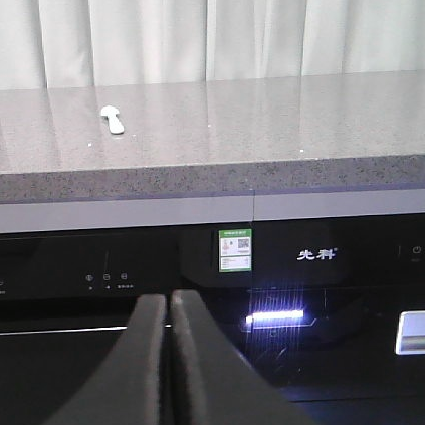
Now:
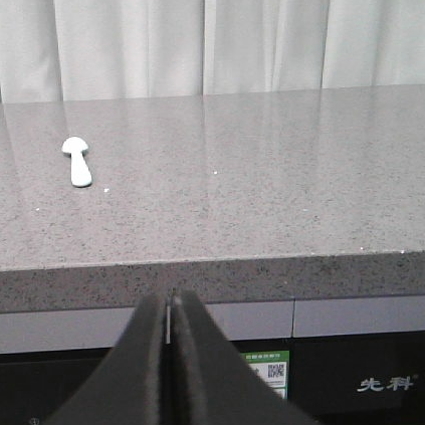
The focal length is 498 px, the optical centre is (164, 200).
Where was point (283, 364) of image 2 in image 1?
[248, 238]
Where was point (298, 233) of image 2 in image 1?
[257, 152]
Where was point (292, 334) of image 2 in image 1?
[253, 218]
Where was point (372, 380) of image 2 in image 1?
[307, 251]
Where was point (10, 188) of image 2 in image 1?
[68, 135]
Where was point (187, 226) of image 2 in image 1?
[187, 151]
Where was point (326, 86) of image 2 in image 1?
[304, 74]
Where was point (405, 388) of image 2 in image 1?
[329, 258]
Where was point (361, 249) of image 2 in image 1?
[292, 158]
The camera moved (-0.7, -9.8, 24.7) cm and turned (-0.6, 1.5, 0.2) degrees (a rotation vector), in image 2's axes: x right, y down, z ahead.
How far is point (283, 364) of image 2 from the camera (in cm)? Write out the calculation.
In image 1: (248, 238)
Lens distortion: small
Corrected for the turn = (248, 238) rotated by (0.6, -1.5, -0.2) degrees = (235, 232)
Shift in y = 232 - 364 = -132 px
Pixels from centre = 232 - 200 = 32 px
Depth = (focal length × move down - pixels from centre × move ahead) / shift = (498 × (-9.8) - 32 × 24.7) / (-132) = (-4880.4 - 790.4) / (-132) = -5670.8 / (-132) = 43.0 cm
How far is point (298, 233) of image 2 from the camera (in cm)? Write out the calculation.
In image 1: (257, 152)
Lens distortion: small
Corrected for the turn = (257, 152) rotated by (0.6, -1.5, -0.2) degrees = (243, 147)
Shift in y = 147 - 233 = -86 px
Pixels from centre = 147 - 200 = -53 px
Depth = (focal length × move down - pixels from centre × move ahead) / shift = (498 × (-9.8) - (-53) × 24.7) / (-86) = (-4880.4 - (-1309.1)) / (-86) = -3571.3 / (-86) = 41.5 cm
